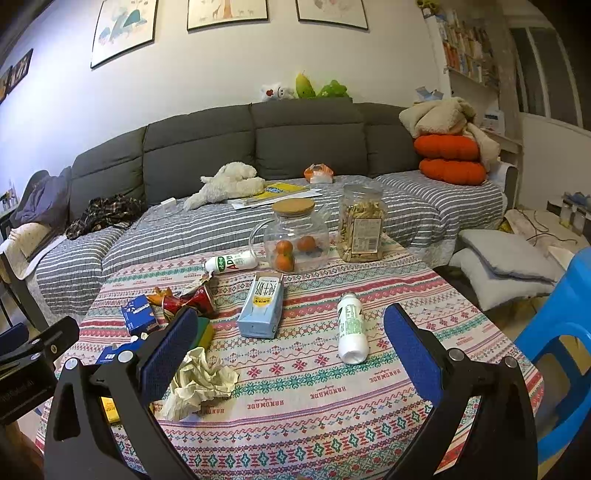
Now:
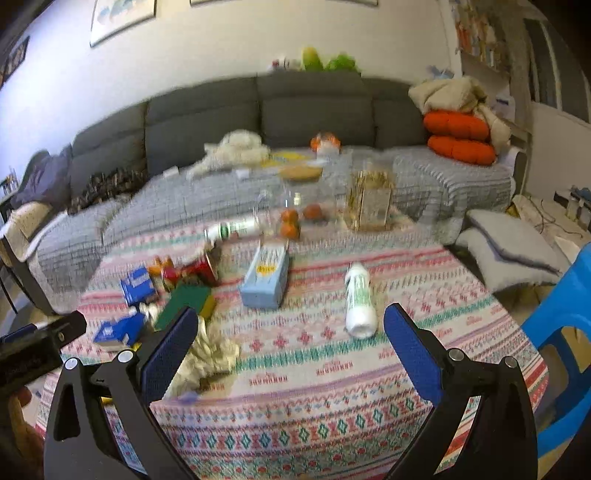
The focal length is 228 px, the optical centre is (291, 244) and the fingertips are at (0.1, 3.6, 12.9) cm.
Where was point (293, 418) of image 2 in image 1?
[290, 438]
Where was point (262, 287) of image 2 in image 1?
[258, 316]
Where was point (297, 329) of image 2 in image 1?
[292, 357]
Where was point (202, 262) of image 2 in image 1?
[200, 292]
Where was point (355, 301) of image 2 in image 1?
[347, 329]
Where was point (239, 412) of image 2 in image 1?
[238, 434]
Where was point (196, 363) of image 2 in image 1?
[197, 388]
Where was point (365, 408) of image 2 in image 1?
[358, 428]
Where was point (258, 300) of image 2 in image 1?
[254, 329]
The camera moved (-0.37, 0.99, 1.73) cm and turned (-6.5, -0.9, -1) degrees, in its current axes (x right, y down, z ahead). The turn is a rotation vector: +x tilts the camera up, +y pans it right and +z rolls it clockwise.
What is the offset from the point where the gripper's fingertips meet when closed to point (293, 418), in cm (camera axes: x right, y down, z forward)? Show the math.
Same point in image 1: (290, 438)
Lens distortion: too large to triangulate
Estimated depth ≈ 17.1 cm
Right of the camera ≈ 0.2 cm
Down from the camera ≈ 16.7 cm
Offset = (right, down, depth) - fingertips = (0.2, 16.7, 17.1) - (0.1, 3.6, 12.9) = (0.1, 13.1, 4.2) cm
Is that point where the fingertips would close? no
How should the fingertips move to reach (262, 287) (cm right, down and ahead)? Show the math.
Same point in image 1: (258, 316)
Lens distortion: small
With the camera's turn undone = (258, 316) rotated by (6.5, 0.9, 1) degrees = (262, 288)
Shift in y = 288 - 287 = 1 px, too small to triangulate
Estimated depth ≈ 29.0 cm
Right of the camera ≈ -3.8 cm
Down from the camera ≈ 5.6 cm
Offset = (right, down, depth) - fingertips = (-3.8, 5.6, 29.0) - (0.1, 3.6, 12.9) = (-3.9, 2.0, 16.1) cm
Is that point where the fingertips would close? no
